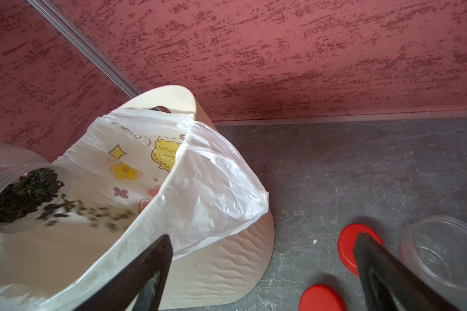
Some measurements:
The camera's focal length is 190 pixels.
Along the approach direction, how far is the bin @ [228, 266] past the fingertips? 9.0 cm
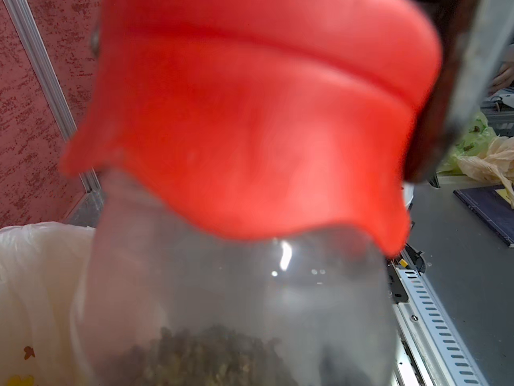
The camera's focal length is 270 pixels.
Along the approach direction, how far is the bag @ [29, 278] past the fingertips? 13.6 cm
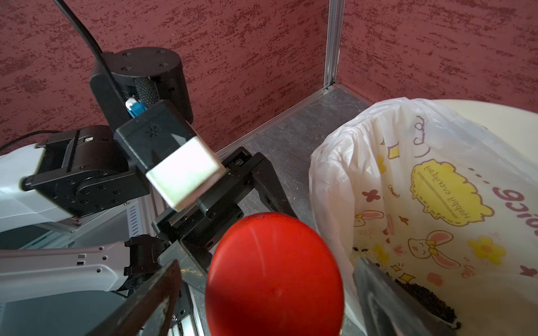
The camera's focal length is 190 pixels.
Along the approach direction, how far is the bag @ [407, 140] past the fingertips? 17.1 cm
